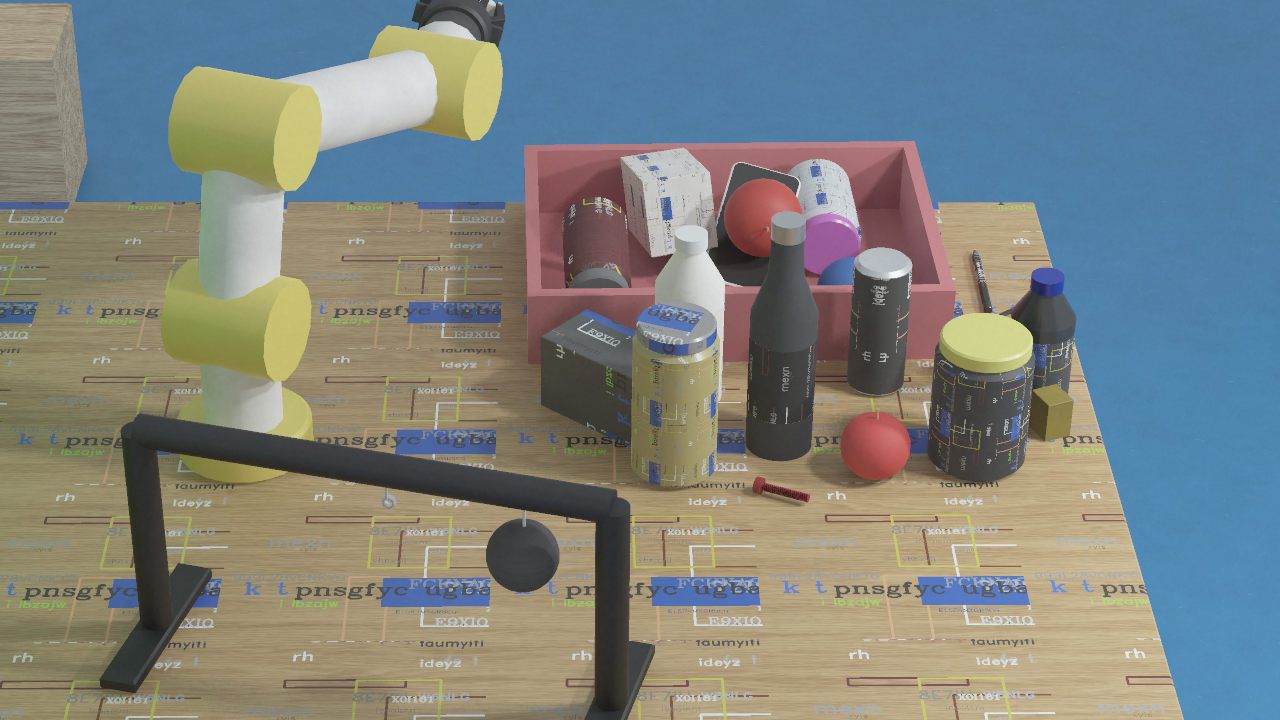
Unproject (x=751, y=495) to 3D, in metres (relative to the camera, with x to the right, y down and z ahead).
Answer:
(0.098, 0.119, 2.455)

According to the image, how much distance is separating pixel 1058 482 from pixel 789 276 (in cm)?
30.9

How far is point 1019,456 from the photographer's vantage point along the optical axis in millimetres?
2475

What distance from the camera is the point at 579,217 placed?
105.40 inches

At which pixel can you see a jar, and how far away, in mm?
[827, 214], 2740 mm

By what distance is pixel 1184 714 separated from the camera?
3.26m

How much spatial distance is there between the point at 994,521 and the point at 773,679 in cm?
29.9

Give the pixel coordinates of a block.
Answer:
(1051,412)

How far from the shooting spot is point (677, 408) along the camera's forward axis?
2.41 metres

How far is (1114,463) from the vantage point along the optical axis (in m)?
3.70

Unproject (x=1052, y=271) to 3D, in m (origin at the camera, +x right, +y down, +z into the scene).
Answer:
(0.373, -0.080, 2.522)

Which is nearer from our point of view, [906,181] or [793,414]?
[793,414]

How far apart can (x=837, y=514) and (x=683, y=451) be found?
0.475 ft

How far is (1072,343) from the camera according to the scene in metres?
2.54

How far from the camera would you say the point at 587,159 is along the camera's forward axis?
2843 mm

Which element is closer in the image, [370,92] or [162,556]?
[162,556]

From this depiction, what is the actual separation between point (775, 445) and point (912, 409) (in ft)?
0.52

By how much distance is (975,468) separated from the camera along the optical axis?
8.077 ft

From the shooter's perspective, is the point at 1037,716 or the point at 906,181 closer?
the point at 1037,716
